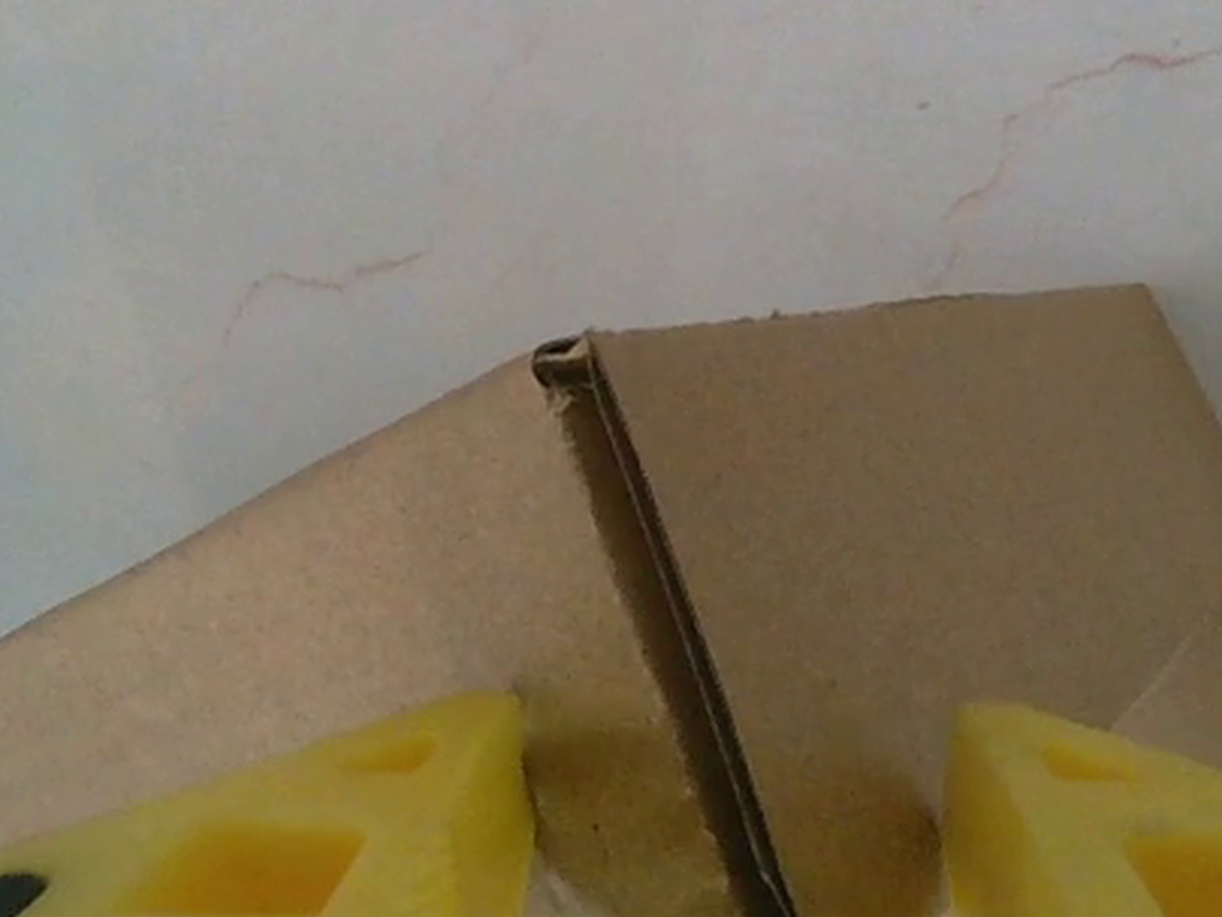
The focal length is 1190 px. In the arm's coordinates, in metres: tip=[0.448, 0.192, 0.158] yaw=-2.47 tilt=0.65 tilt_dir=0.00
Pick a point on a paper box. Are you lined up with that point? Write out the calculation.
Paper box: at (764, 601)
Going straight down, the gripper lands at: (744, 752)
Gap right in the picture ~ -0.001 m
Gap up in the picture ~ 0.012 m
Picture right, in the arm's axes = (cos(yaw), sin(yaw)) = (cos(-2.47), sin(-2.47)) = (-0.783, -0.622)
Picture up, in the arm's axes = (-sin(yaw), cos(yaw)) = (0.622, -0.783)
Move = gap right * picture right + gap up * picture up = -0.001 * (-0.783, -0.622) + 0.012 * (0.622, -0.783) = (0.008, -0.009) m
Goal = tip + move = (0.448, 0.192) + (0.008, -0.009) = (0.456, 0.183) m
Length of the move = sqrt(0.008**2 + (-0.009)**2) = 0.012 m
Lined up (within 0.02 m)? 0.012 < 0.02, so yes
